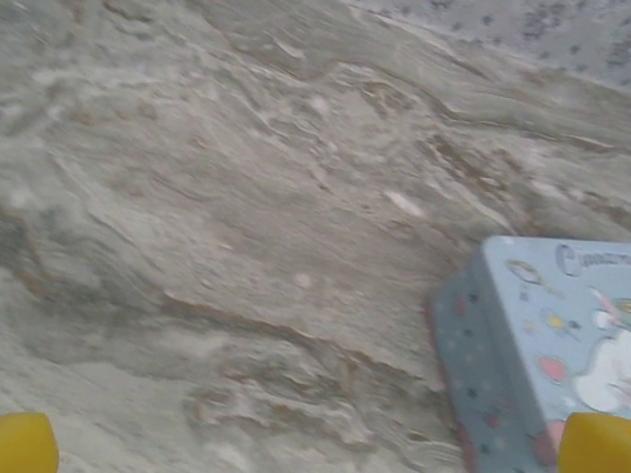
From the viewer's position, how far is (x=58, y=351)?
24.7 centimetres

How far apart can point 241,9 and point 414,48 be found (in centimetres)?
17.5

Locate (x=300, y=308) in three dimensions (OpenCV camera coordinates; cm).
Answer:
(-1.0, 4.4, 30.8)

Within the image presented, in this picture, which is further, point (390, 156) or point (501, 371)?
point (390, 156)

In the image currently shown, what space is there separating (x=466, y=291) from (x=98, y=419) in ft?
0.68

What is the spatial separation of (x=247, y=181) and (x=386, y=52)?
9.06 inches

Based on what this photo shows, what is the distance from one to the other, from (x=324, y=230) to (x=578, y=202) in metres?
0.26

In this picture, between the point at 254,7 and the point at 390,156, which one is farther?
the point at 254,7

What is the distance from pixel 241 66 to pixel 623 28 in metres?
0.43

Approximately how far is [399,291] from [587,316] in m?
0.11

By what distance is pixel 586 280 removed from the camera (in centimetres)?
29.3

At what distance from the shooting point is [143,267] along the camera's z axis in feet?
0.94

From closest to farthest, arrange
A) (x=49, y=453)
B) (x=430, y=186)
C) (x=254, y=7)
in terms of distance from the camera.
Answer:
(x=49, y=453) < (x=430, y=186) < (x=254, y=7)

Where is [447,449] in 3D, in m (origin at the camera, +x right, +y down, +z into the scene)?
(0.075, 0.122, 0.289)

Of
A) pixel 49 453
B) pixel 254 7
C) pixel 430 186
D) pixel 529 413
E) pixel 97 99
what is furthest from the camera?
pixel 254 7

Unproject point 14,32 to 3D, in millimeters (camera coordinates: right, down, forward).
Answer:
(-215, -146, 353)

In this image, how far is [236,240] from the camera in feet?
1.05

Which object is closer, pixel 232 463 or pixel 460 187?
pixel 232 463

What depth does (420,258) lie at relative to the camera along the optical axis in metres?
0.36

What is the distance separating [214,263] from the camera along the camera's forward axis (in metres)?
0.30

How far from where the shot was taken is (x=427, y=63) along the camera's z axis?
0.51m

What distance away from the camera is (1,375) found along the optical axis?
0.761ft

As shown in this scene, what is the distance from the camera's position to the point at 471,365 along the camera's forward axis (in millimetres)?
287
